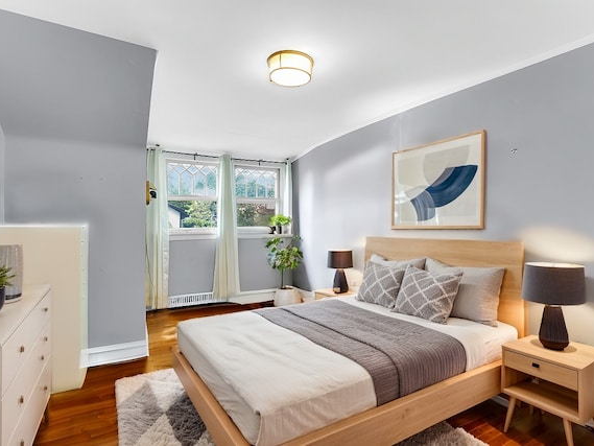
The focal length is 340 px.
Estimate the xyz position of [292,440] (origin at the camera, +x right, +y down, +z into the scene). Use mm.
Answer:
(-16, 935, 1478)

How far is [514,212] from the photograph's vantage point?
100 inches

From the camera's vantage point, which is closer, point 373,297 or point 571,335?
point 571,335

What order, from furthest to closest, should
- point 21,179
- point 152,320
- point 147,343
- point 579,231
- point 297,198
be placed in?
point 297,198, point 152,320, point 147,343, point 21,179, point 579,231

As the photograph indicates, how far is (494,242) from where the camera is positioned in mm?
2624

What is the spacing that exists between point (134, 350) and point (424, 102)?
3625mm

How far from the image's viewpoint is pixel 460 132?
2.92 meters

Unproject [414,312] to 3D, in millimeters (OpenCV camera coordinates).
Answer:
(905, 687, 2594)

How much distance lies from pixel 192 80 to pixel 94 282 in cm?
198

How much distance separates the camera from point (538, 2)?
1.83m

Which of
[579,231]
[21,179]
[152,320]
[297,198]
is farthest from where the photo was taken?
[297,198]

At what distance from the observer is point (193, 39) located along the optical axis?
2.29 m

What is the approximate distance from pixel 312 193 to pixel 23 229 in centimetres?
344

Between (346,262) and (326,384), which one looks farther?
(346,262)

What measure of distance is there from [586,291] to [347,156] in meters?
2.84

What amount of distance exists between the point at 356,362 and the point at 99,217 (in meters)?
2.60

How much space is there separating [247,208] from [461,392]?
4.28m

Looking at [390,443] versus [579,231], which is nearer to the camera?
[390,443]

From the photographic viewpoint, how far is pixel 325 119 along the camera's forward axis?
3933 mm

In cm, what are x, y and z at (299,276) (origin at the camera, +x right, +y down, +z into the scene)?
(4, 87, 561)

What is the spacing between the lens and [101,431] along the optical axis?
2.15 meters

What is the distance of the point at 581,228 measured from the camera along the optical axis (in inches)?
85.3

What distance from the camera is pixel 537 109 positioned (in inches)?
95.0
